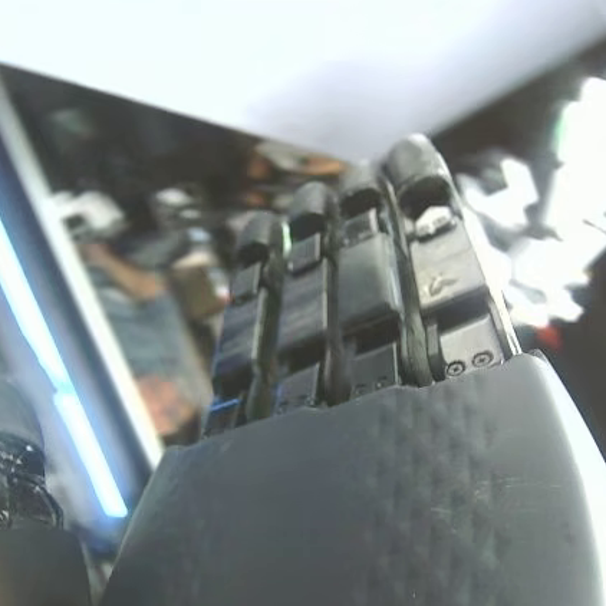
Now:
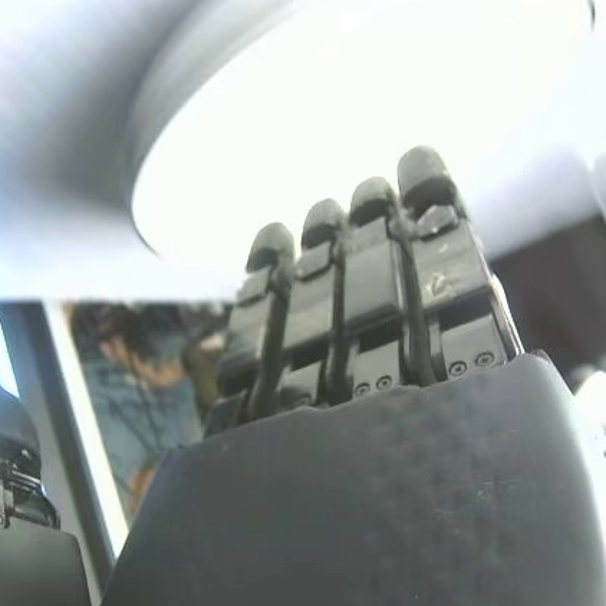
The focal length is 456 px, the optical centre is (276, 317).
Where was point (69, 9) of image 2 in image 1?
out of view
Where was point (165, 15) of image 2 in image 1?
out of view
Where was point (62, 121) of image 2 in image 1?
out of view
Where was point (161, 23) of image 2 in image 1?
out of view
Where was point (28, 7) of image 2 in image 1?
out of view
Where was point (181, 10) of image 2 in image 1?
out of view
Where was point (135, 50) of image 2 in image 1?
out of view
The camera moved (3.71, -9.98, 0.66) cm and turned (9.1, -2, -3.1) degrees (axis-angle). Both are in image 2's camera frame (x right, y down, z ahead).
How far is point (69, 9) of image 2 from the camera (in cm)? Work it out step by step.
Same point in image 1: out of view, so can't triangulate
Depth by eye ≈ 13.2 cm
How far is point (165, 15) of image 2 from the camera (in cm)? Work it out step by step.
Same point in image 1: out of view, so can't triangulate
Depth by eye ≈ 14.5 cm
